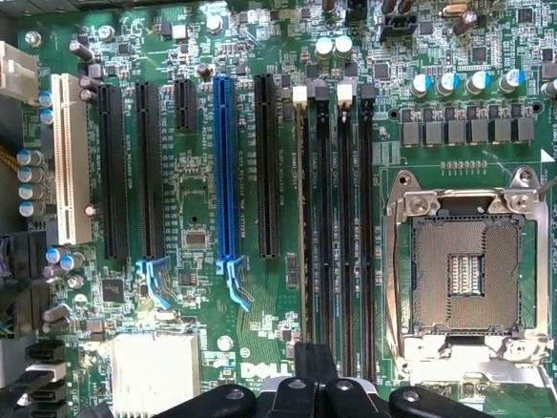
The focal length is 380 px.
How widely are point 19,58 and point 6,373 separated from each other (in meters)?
0.166

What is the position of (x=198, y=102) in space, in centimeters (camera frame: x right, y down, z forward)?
(-4.1, -5.5, 19.6)

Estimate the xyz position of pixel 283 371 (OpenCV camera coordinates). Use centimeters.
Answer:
(0.3, 8.5, 19.4)

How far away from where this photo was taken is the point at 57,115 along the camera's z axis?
7.42 inches

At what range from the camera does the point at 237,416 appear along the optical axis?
0.086 m

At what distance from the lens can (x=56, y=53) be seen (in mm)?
203

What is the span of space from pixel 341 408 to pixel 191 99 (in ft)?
0.515

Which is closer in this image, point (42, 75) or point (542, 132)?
point (542, 132)

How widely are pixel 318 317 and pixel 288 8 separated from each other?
157mm

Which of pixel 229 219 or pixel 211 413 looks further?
pixel 229 219

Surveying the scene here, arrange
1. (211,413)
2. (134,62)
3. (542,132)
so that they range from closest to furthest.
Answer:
1. (211,413)
2. (542,132)
3. (134,62)

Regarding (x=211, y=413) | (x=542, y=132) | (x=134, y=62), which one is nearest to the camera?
(x=211, y=413)

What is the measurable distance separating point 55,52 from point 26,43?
0.018 m

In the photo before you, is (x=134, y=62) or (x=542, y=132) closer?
(x=542, y=132)

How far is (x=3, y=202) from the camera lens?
199 mm

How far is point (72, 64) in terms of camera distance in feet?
0.664

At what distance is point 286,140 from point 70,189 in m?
0.112

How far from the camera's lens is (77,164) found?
194mm

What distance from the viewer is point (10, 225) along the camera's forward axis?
0.202m

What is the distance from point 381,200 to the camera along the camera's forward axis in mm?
186

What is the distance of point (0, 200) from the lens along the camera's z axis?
7.77 inches

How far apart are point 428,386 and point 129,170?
19.1cm

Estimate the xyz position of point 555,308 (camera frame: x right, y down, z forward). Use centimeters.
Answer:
(13.4, 4.8, 17.8)
